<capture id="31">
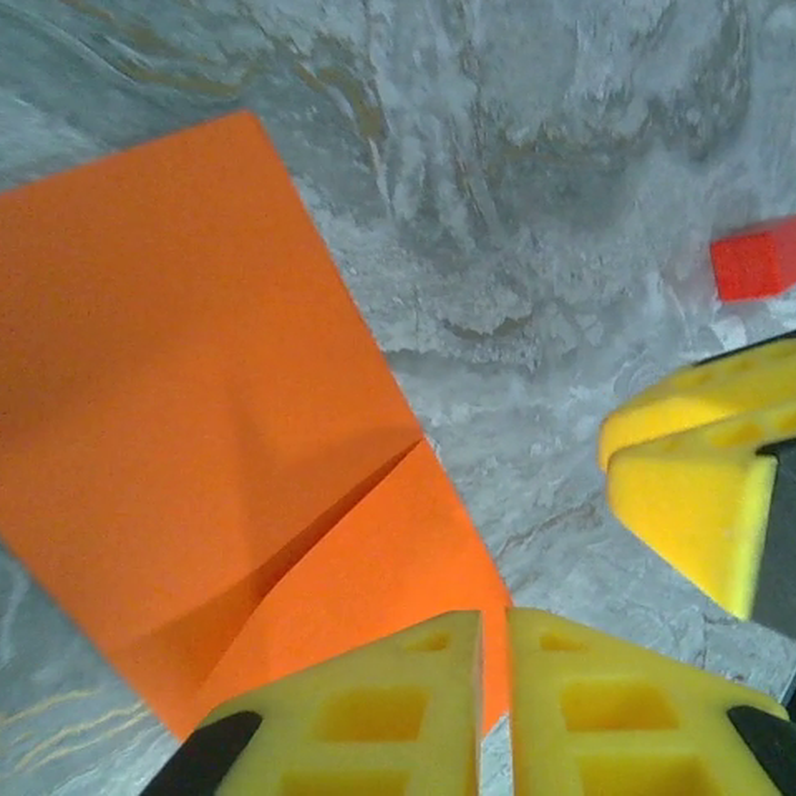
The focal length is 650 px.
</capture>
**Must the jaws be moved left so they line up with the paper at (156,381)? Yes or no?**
yes

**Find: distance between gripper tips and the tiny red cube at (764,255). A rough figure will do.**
26 centimeters

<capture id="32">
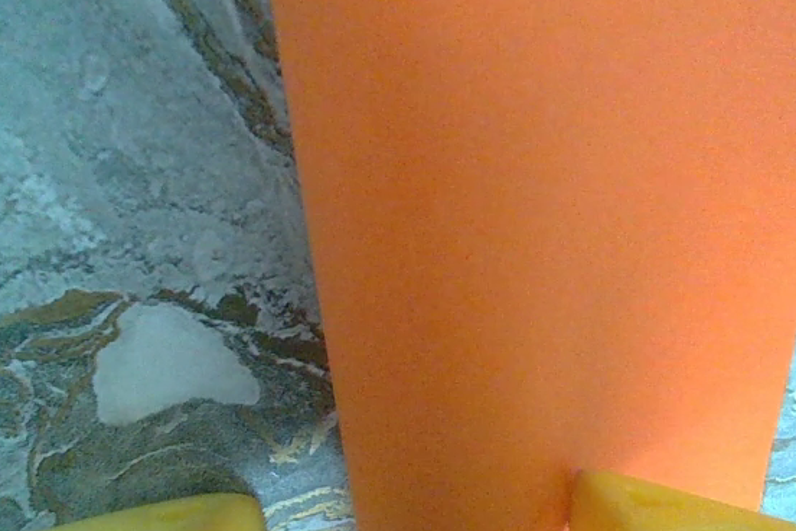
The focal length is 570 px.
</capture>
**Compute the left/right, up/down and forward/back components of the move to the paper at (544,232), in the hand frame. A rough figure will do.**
2 centimeters to the right, 4 centimeters up, 1 centimeter forward

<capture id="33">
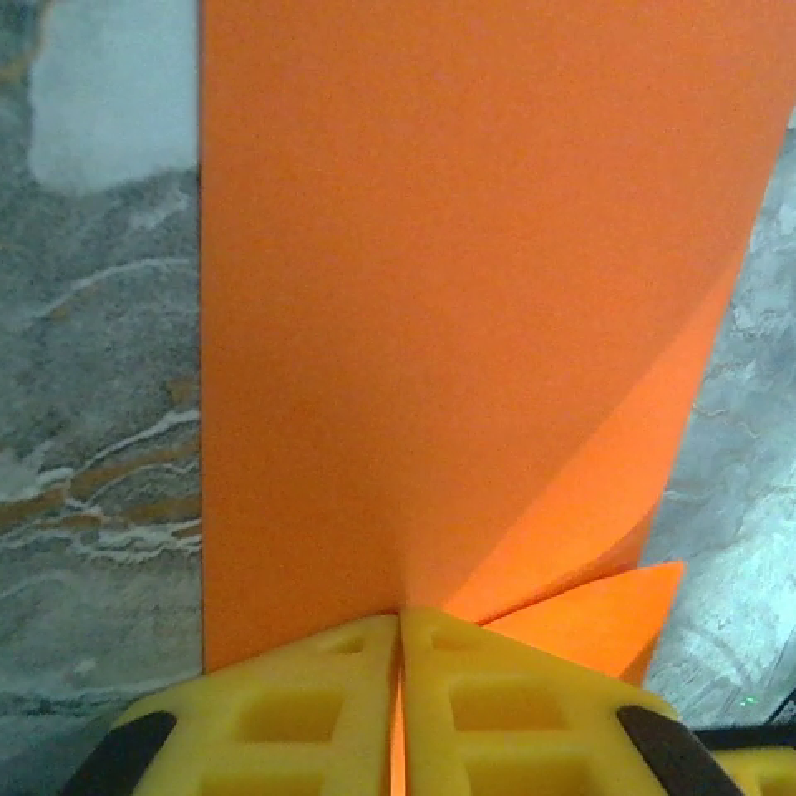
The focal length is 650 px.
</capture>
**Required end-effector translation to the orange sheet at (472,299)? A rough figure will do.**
1 centimeter to the right, 5 centimeters up, 1 centimeter forward

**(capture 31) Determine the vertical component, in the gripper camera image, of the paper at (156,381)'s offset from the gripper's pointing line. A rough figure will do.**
1 centimeter up

